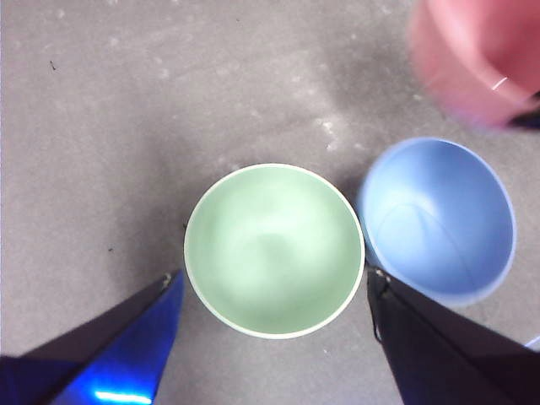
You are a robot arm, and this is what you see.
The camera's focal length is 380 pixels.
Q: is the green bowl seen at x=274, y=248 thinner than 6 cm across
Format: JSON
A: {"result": false}
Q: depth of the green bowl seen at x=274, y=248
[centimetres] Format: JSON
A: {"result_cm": 39.1}
